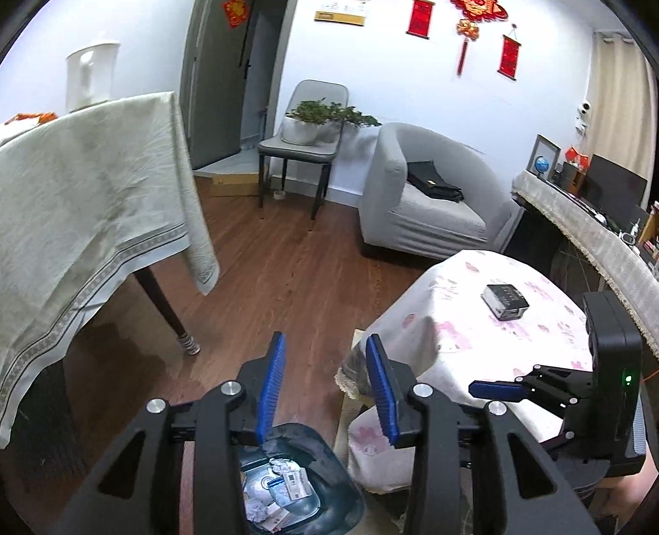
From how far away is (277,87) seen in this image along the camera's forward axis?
1384mm

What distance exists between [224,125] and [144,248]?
2.371m

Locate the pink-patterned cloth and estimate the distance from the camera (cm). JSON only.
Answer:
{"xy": [496, 328], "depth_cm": 28.6}

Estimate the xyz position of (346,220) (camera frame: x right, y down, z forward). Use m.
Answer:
(0.103, -0.291, 1.580)

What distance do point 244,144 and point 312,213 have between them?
1914 mm

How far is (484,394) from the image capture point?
179mm

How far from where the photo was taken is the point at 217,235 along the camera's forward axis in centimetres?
122.5

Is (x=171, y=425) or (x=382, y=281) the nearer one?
(x=171, y=425)

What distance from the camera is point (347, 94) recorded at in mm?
1321

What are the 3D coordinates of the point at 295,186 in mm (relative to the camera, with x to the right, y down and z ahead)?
(-235, -569, 1759)

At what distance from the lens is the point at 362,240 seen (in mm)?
1428

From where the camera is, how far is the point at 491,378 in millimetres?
221

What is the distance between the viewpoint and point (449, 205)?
3.775 feet

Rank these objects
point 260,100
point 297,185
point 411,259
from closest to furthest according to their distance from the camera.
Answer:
point 411,259, point 297,185, point 260,100

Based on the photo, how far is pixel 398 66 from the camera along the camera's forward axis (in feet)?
3.877

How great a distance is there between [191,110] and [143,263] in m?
1.993

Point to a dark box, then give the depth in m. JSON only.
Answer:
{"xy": [506, 301], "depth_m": 0.298}

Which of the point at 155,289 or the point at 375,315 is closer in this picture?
the point at 155,289

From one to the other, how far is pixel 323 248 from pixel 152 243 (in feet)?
3.185
